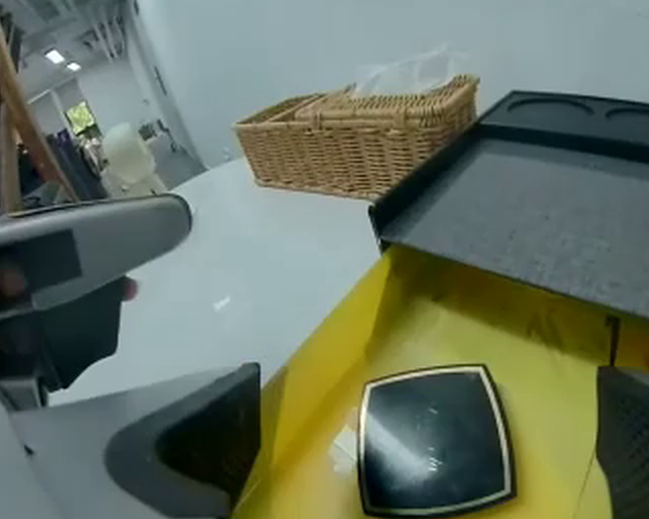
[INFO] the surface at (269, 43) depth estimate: 74.0 centimeters
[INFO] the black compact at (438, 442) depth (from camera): 12.6 centimeters
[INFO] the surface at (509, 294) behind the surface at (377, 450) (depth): 4.3 centimeters
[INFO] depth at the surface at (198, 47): 134.1 centimeters
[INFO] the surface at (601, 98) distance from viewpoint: 19.9 centimeters
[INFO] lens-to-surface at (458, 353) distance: 16.9 centimeters
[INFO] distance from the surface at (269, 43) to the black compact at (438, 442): 92.5 centimeters
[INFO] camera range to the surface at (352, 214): 32.5 centimeters
